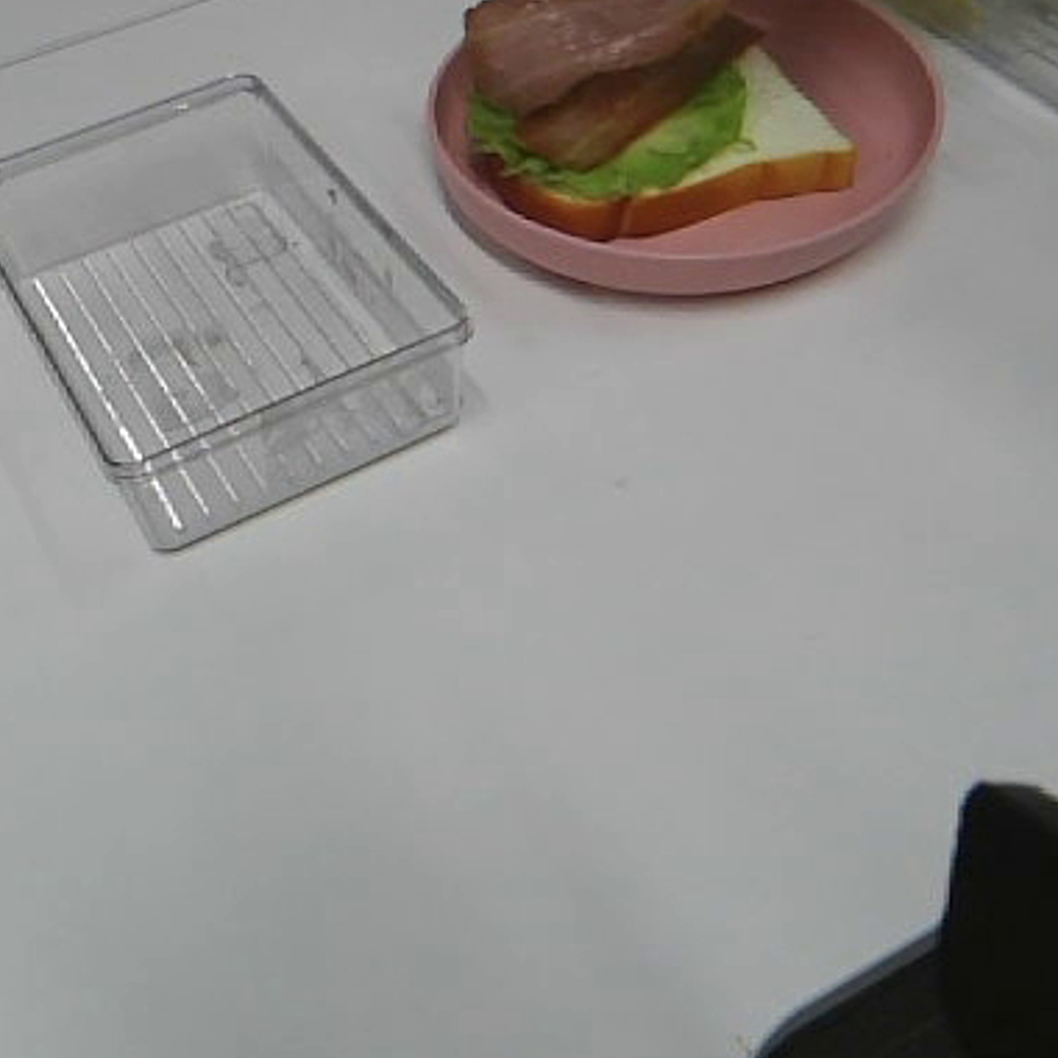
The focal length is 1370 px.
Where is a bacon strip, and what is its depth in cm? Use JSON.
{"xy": [535, 43], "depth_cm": 55.0}
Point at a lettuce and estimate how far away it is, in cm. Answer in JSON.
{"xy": [708, 121], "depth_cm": 55.8}
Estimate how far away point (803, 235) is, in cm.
54.6
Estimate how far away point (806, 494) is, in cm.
46.6
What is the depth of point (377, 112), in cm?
63.5
